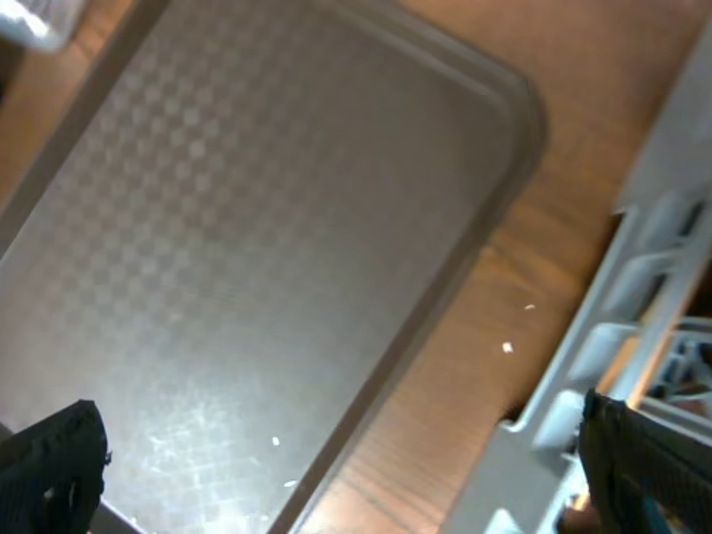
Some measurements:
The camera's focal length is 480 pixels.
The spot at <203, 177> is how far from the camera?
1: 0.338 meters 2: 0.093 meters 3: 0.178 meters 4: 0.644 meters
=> 1
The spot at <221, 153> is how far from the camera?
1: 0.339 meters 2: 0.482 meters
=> 1
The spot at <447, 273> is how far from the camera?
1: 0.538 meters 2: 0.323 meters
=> 2
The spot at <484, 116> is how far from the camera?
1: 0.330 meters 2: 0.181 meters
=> 1
